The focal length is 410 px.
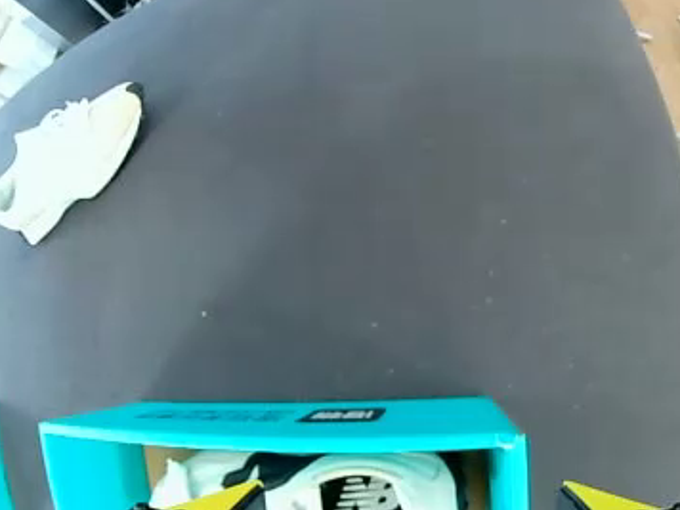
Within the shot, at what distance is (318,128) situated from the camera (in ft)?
1.304

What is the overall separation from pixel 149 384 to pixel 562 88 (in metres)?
0.528

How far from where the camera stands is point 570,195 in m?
0.323

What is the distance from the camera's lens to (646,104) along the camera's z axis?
32.2 centimetres

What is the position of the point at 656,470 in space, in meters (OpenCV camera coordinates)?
(0.286, 0.187, 0.245)

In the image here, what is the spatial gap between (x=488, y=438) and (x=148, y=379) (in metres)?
0.358

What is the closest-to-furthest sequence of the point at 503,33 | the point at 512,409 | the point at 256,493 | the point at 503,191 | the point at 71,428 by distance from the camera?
the point at 256,493
the point at 71,428
the point at 512,409
the point at 503,191
the point at 503,33

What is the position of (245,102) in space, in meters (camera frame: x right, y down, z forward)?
(-0.111, -0.176, 0.431)

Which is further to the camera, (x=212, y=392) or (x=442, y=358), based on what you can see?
(x=212, y=392)

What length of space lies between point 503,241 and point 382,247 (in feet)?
0.344

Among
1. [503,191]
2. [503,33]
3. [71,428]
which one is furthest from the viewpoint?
[503,33]

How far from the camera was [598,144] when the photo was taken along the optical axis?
12.84 inches

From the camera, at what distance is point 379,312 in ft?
1.120

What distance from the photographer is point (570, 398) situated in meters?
0.284

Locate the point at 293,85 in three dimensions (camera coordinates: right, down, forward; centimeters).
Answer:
(-5.7, -18.9, 42.0)

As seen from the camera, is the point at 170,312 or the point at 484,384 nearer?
the point at 484,384

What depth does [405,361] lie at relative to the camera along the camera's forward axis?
326 mm

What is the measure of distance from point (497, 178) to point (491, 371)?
17.2 cm

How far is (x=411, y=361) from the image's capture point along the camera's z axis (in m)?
0.325

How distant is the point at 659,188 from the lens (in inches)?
11.88

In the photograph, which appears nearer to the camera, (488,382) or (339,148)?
(488,382)

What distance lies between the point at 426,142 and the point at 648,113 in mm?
245

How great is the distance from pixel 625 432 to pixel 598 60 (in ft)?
1.288
